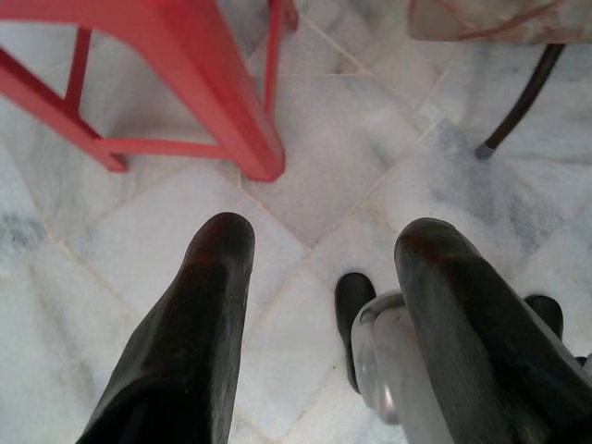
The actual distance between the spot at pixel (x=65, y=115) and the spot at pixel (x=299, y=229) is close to 386 millimeters.
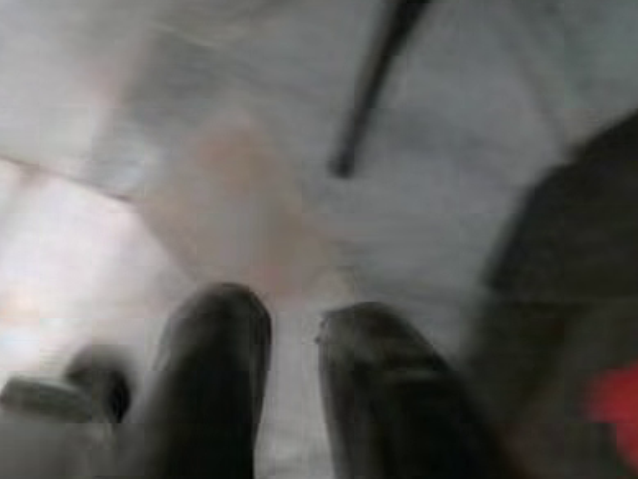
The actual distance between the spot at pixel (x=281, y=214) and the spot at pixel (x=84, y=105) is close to 221 millimeters.
